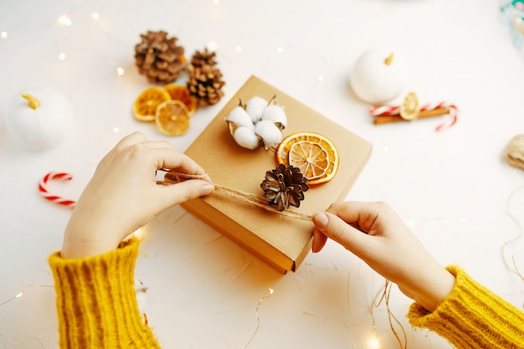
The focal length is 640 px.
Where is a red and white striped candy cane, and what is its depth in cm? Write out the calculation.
Location: (423, 108)
Opposite edges: (369, 110), (456, 114)
Size in pixels = sqrt((456 - 369)**2 + (114 - 110)**2) = 87 px
Actual size ~ 10.4 cm
Depth = focal length * actual size / size in pixels = 640 * 10.4 / 87 = 76.5 cm
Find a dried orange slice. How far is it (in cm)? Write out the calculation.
Location: (310, 156)
Opposite edges: (280, 142), (337, 169)
Size in pixels = sqrt((337 - 280)**2 + (169 - 142)**2) = 63 px
Actual size ~ 6.7 cm
Depth = focal length * actual size / size in pixels = 640 * 6.7 / 63 = 68.1 cm
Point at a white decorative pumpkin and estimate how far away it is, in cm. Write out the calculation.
Location: (38, 117)
Opposite edges: (5, 123), (72, 112)
Size in pixels = sqrt((72 - 5)**2 + (123 - 112)**2) = 68 px
Actual size ~ 7.4 cm
Depth = focal length * actual size / size in pixels = 640 * 7.4 / 68 = 69.6 cm
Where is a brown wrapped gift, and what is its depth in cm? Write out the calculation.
Location: (253, 170)
Opposite edges: (236, 240), (310, 108)
Size in pixels = sqrt((310 - 236)**2 + (240 - 108)**2) = 151 px
Actual size ~ 15.9 cm
Depth = focal length * actual size / size in pixels = 640 * 15.9 / 151 = 67.4 cm
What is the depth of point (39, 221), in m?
0.70
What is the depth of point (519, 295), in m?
0.69
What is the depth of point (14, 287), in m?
0.67
